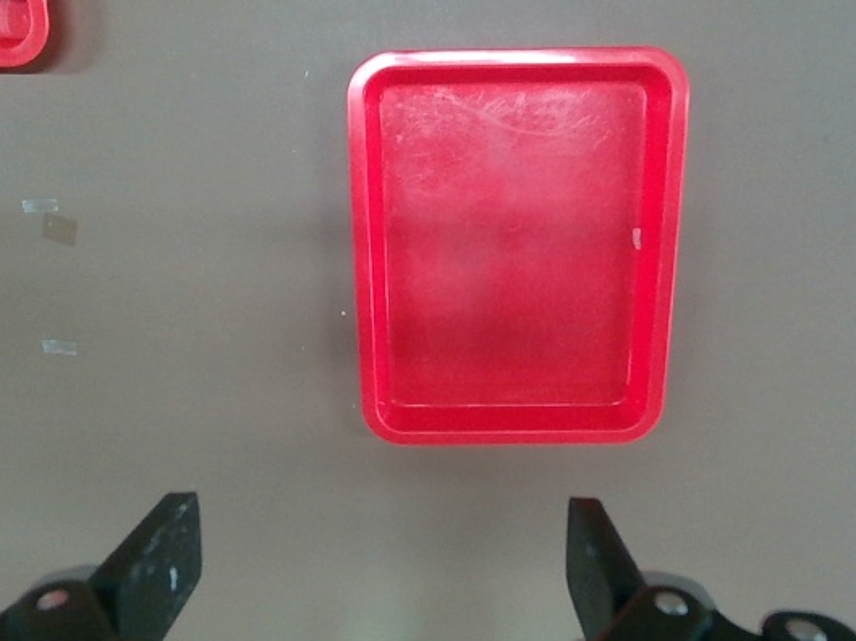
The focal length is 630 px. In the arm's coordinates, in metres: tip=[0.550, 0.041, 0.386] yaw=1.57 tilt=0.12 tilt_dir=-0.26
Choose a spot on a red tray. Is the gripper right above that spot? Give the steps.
Red tray: pixel (518, 174)
Going straight down, the gripper lands at: (427, 248)
Error right in the image ≈ 0.076 m
Error up in the image ≈ 0.063 m
Image right, in the arm's axes = (cos(yaw), sin(yaw)) = (cos(1.57), sin(1.57)) = (0.001, 1.000)
Image up, in the arm's axes = (-sin(yaw), cos(yaw)) = (-1.000, 0.001)
Move = error right × image right + error up × image up = 0.076 × (0.001, 1.000) + 0.063 × (-1.000, 0.001) = (-0.063, 0.076) m
Target = tip + move = (0.550, 0.041) + (-0.063, 0.076) = (0.487, 0.117) m
Distance to move = √((-0.063)² + 0.076²) = 0.099 m
Lined up (within 0.02 m)? 0.099 ≥ 0.02, so no
